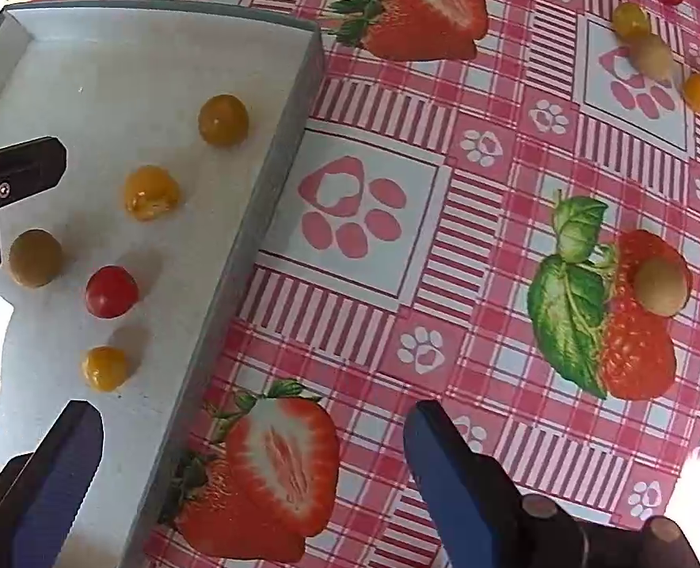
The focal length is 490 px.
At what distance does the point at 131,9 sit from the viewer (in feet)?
0.669

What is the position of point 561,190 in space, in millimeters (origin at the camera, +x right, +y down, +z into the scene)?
(97, -41, 204)

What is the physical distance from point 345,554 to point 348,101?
201 millimetres

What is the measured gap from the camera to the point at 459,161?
0.688ft

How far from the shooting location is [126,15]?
8.22 inches

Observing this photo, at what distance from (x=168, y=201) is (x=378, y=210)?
9.0 cm

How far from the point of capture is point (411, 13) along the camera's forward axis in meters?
0.225

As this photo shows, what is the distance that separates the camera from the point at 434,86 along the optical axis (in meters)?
0.217

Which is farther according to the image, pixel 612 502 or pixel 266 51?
pixel 266 51

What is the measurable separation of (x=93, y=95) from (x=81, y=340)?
0.135 m

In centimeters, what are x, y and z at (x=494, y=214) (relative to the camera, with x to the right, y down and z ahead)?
(6.3, -2.9, 20.4)

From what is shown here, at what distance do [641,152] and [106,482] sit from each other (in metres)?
0.299

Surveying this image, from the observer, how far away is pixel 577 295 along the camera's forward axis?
19.5 centimetres

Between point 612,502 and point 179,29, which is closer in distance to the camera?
point 612,502

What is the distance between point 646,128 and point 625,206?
48 mm

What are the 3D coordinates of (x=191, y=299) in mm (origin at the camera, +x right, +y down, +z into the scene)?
(-68, 7, 201)

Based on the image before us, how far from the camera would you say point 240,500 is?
188mm

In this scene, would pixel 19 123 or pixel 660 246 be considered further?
pixel 19 123

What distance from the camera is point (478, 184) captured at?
207mm

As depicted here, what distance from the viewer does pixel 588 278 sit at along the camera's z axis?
7.73 inches

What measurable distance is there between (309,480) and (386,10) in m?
0.229
